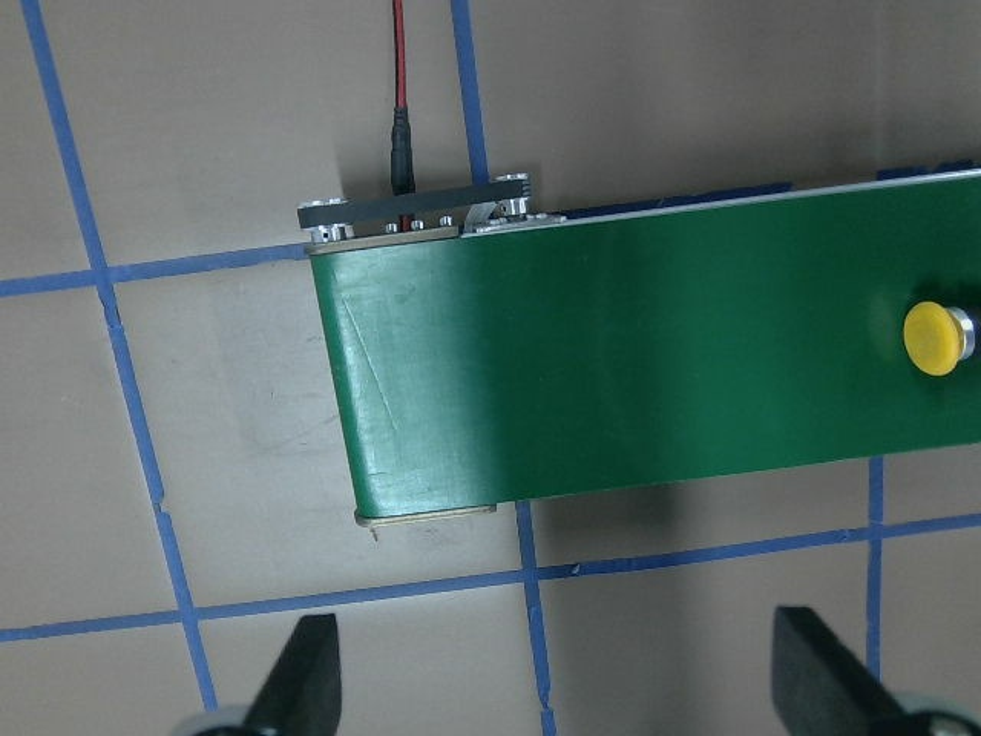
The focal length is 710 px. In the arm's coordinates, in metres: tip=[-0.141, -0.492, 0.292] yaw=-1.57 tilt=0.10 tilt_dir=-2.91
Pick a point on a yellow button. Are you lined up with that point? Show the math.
Yellow button: pixel (931, 330)
Spot straight below the gripper: (510, 387)
Offset right in the image: about 0.217 m
Offset up in the image: about 0.029 m
Image right, in the arm's axes = (cos(yaw), sin(yaw)) = (cos(-1.57), sin(-1.57)) = (0.001, -1.000)
Image up, in the arm's axes = (-sin(yaw), cos(yaw)) = (1.000, 0.001)
Move = offset right * image right + offset up * image up = 0.217 * (0.001, -1.000) + 0.029 * (1.000, 0.001) = (0.029, -0.217) m
New position = tip + move = (-0.141, -0.492) + (0.029, -0.217) = (-0.112, -0.709) m
Length of the move = sqrt(0.029^2 + (-0.217)^2) = 0.219 m
Lined up (within 0.02 m)? 0.219 >= 0.02, so no
